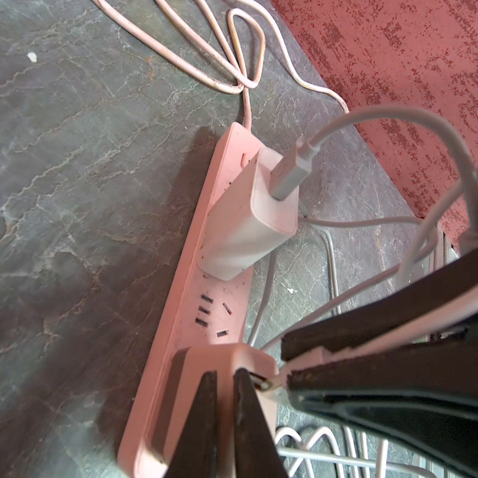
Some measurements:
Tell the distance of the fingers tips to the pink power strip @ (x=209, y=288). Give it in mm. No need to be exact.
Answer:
70
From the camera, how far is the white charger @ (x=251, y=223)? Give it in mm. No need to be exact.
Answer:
123
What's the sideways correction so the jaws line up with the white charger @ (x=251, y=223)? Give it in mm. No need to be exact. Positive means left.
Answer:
-11
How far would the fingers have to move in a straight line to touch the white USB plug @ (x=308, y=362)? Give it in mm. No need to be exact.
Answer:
28
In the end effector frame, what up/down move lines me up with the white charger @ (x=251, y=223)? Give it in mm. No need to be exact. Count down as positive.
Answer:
-33
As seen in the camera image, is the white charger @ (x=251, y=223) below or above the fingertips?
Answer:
above
